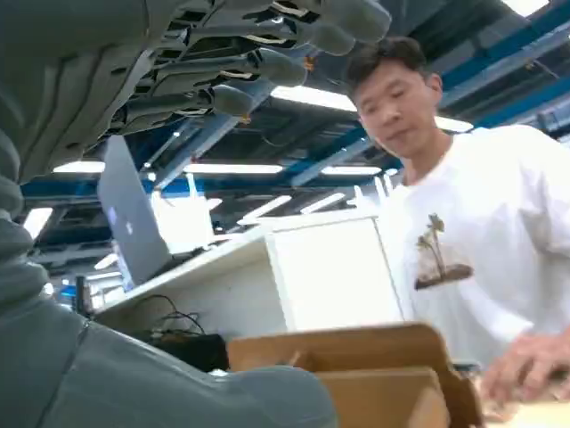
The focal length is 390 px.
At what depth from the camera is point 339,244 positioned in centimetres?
56.4

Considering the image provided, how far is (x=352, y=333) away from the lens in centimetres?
21.4

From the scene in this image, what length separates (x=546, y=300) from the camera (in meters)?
0.530

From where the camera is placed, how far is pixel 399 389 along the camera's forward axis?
0.579 ft

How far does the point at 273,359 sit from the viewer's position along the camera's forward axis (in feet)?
0.851

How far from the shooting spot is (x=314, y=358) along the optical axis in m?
0.232

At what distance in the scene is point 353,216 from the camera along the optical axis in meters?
0.592

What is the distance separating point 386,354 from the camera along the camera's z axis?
0.650ft
